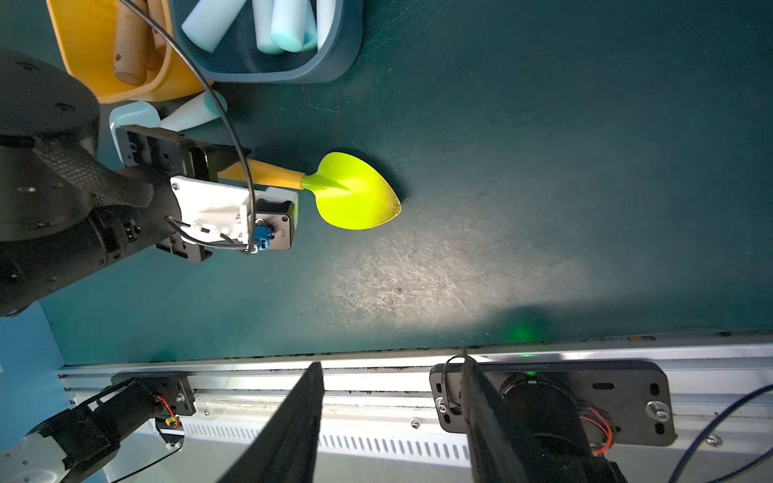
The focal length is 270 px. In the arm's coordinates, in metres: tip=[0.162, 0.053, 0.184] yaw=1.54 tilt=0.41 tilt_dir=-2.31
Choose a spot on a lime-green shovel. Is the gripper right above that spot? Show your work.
Lime-green shovel: at (358, 202)
Spot straight below the gripper: (451, 247)
Error right in the picture ~ -0.091 m
Error up in the picture ~ 0.038 m
Picture right, in the arm's axes = (cos(yaw), sin(yaw)) = (cos(1.54), sin(1.54)) = (0.031, 1.000)
Picture up, in the arm's axes = (-sin(yaw), cos(yaw)) = (-1.000, 0.031)
Move = error right * picture right + error up * picture up = -0.091 * (0.031, 1.000) + 0.038 * (-1.000, 0.031) = (-0.041, -0.090) m
Target = tip + move = (0.162, 0.053) + (-0.041, -0.090) = (0.121, -0.037) m
Length of the move = sqrt((-0.041)**2 + (-0.090)**2) = 0.099 m
Lined up (within 0.02 m)? 0.099 >= 0.02, so no
